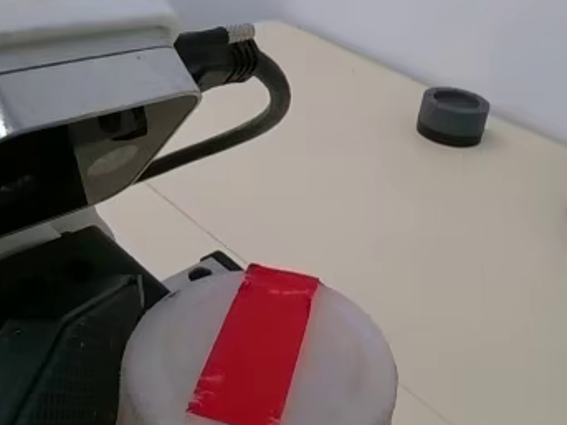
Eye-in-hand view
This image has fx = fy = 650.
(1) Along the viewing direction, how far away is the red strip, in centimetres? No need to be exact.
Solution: 9 cm
